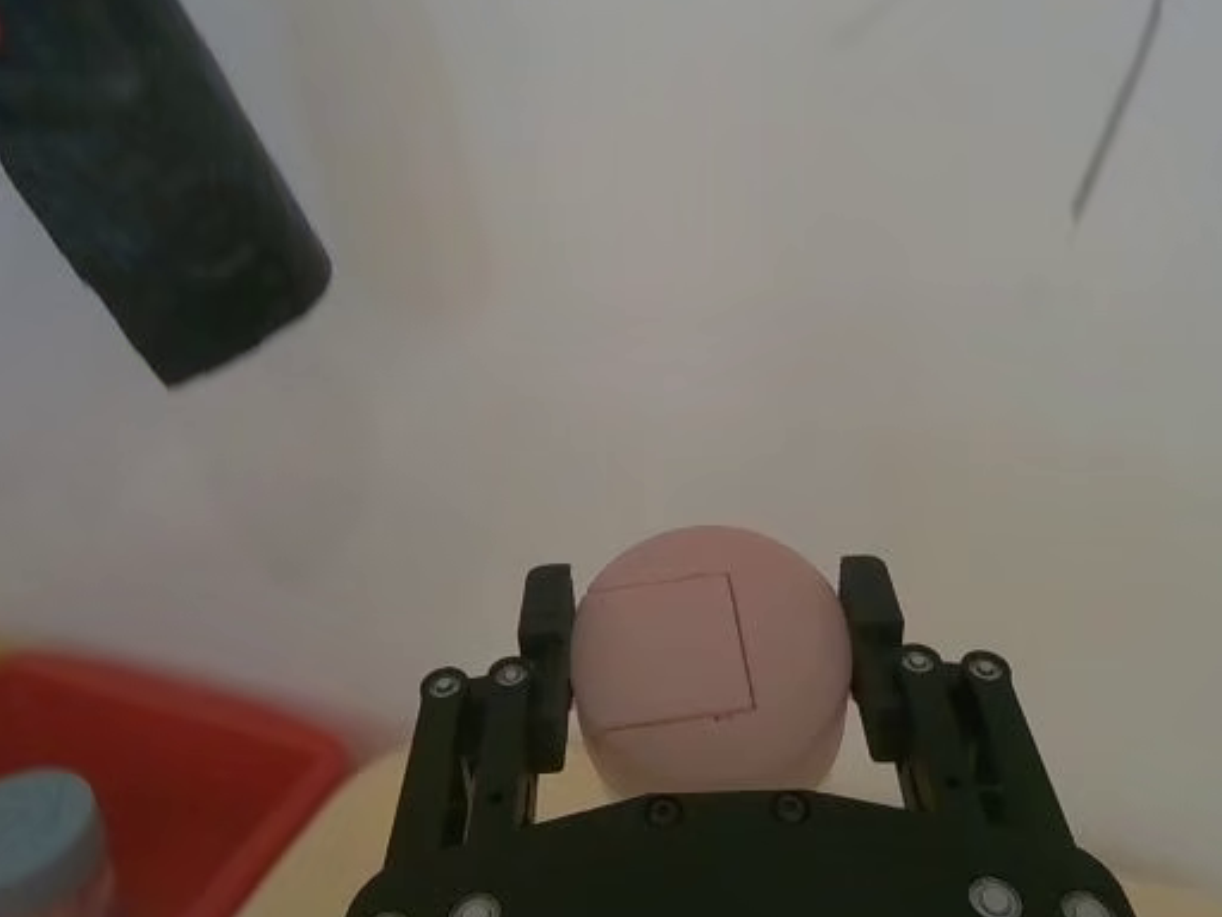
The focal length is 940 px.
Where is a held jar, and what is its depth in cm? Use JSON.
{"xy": [700, 655], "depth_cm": 15.4}
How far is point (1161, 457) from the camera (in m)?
0.26
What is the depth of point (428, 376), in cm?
33.0
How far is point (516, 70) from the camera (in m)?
0.28
